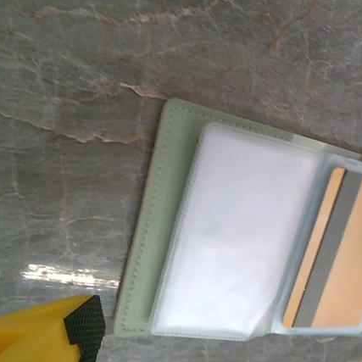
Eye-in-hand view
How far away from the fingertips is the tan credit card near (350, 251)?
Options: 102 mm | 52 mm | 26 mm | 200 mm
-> 102 mm
